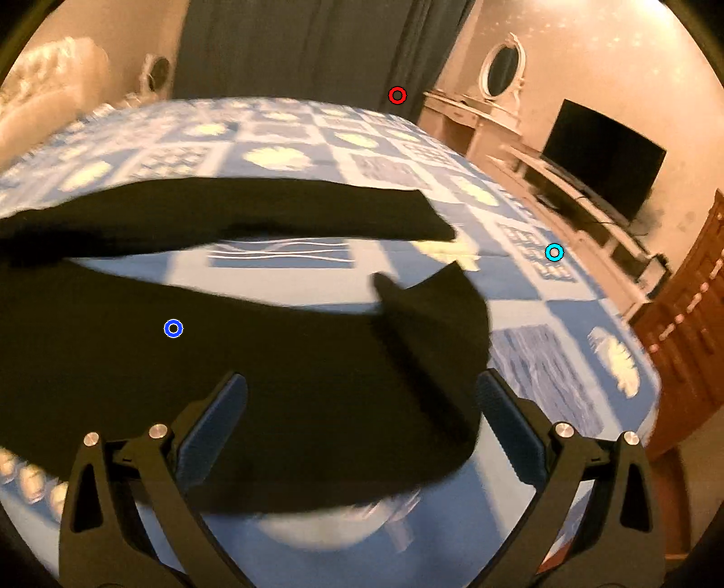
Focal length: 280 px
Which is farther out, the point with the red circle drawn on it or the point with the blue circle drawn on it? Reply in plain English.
As for the point with the red circle drawn on it and the point with the blue circle drawn on it, the farther away is the point with the red circle drawn on it.
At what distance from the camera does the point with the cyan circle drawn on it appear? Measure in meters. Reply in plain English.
Measured from the camera, the point with the cyan circle drawn on it is 0.52 m away.
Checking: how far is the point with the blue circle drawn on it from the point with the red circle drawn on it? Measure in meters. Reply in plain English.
The distance of the point with the blue circle drawn on it from the point with the red circle drawn on it is about 3.23 m.
